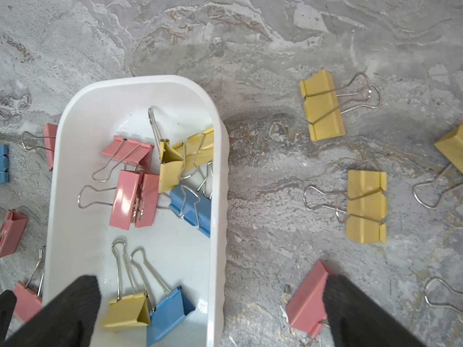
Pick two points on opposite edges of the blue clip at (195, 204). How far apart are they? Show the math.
True size ~ 2.8 cm
Endpoints: (185, 220), (202, 195)
Size in pixels = sqrt((202 - 185)**2 + (220 - 195)**2) = 30 px
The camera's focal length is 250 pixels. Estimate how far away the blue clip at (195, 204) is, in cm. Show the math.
Depth = focal length * true size / size in pixels = 250 * 2.8 / 30 = 23.3 cm
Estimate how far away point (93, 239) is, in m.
0.27
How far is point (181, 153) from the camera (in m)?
0.25
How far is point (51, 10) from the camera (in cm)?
34.7
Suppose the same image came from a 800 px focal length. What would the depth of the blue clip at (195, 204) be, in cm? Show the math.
Depth = focal length * true size / size in pixels = 800 * 2.8 / 30 = 74.7 cm
